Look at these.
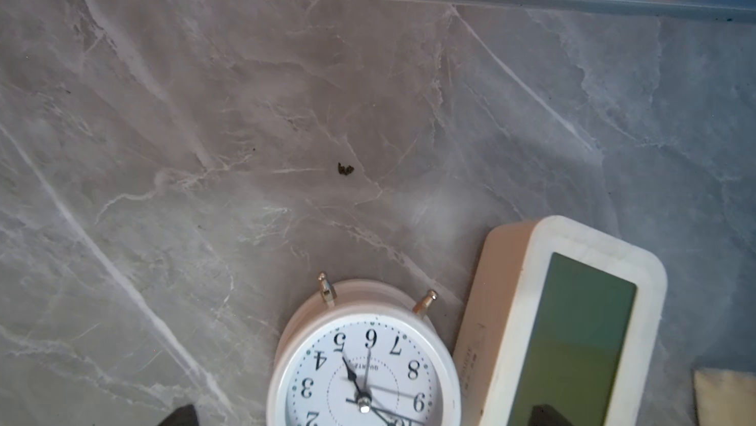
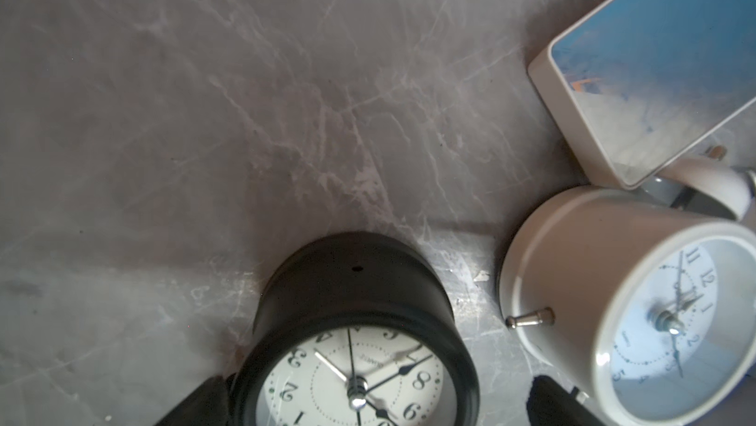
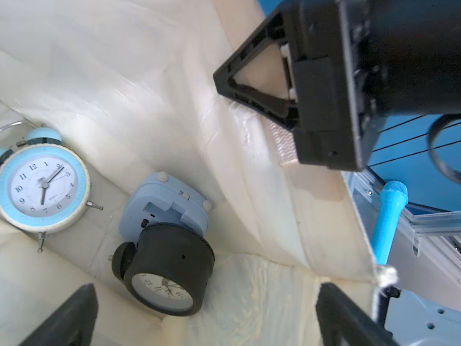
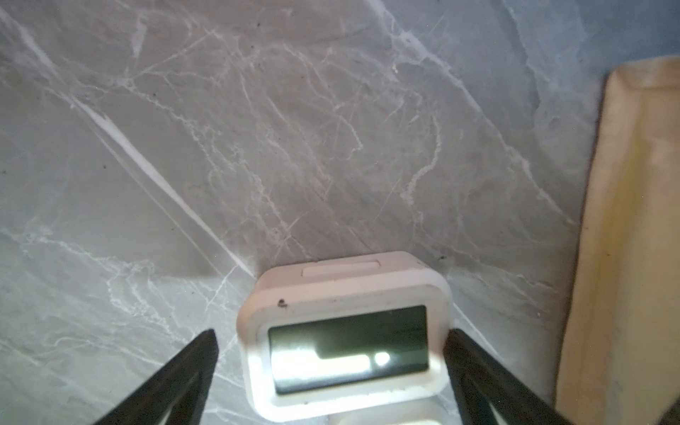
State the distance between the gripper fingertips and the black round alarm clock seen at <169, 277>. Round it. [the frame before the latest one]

0.15 m.

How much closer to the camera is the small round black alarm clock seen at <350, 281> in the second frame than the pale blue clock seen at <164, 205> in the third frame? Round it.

0.17 m.

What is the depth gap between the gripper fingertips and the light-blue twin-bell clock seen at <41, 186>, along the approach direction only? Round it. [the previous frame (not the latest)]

0.16 m.

